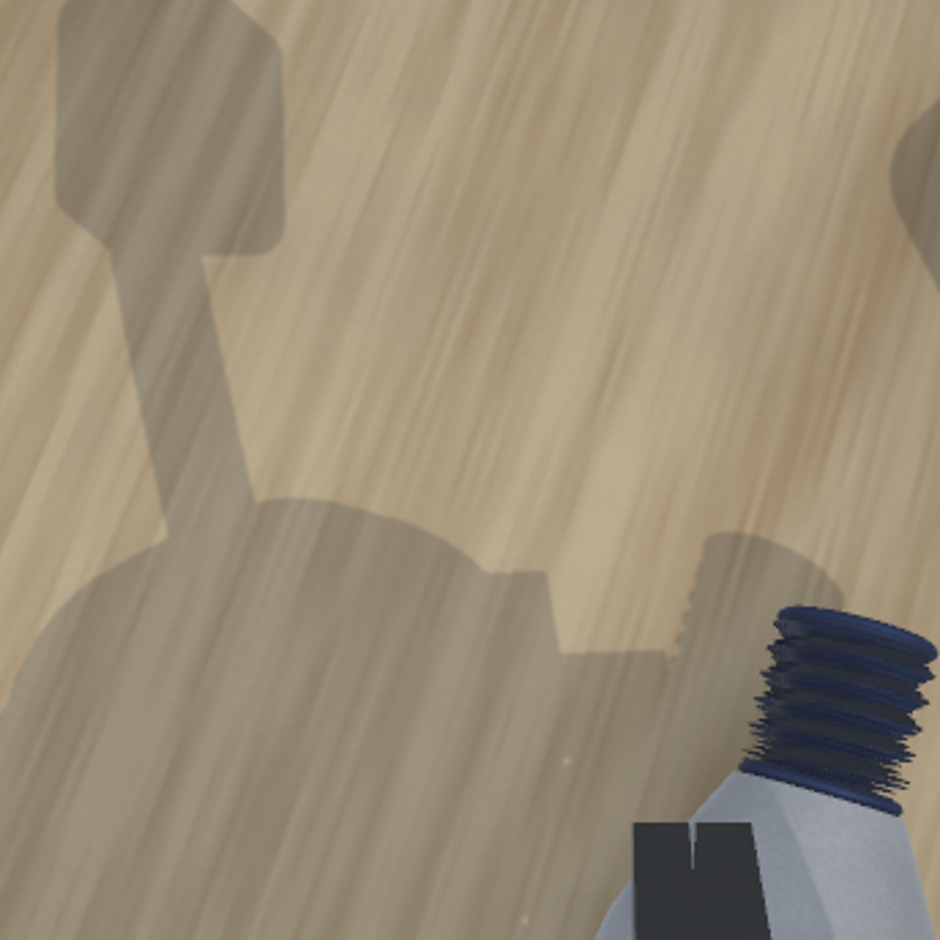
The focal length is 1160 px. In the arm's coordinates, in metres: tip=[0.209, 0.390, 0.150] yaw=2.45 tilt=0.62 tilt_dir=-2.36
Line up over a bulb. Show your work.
Bulb: pixel (821, 878)
Going straight down, the gripper lands at: (632, 836)
Offset right in the picture ≈ 0.021 m
Offset up in the picture ≈ -0.002 m
Picture right, in the arm's axes = (cos(yaw), sin(yaw)) = (cos(2.45), sin(2.45)) = (-0.770, 0.638)
Picture up, in the arm's axes = (-sin(yaw), cos(yaw)) = (-0.638, -0.770)
Move = offset right × picture right + offset up × picture up = 0.021 × (-0.770, 0.638) + (-0.002) × (-0.638, -0.770) = (-0.015, 0.015) m
New position = tip + move = (0.209, 0.390) + (-0.015, 0.015) = (0.194, 0.405) m
Length of the move = √((-0.015)² + 0.015²) = 0.021 m
Lined up before the move (within 0.02 m)? 0.021 ≥ 0.02, so no
